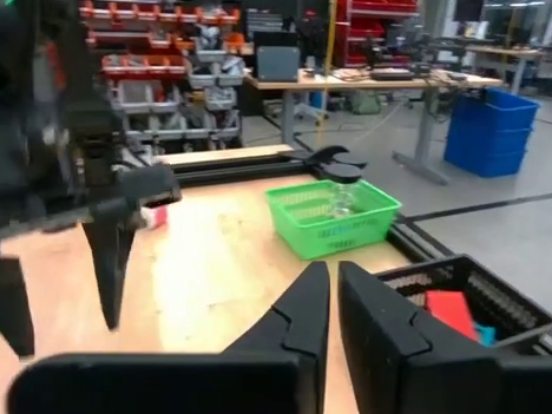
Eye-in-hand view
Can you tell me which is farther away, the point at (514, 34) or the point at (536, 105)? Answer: point at (514, 34)
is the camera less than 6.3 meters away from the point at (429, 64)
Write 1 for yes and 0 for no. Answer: 1
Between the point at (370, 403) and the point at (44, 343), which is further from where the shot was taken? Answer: point at (44, 343)
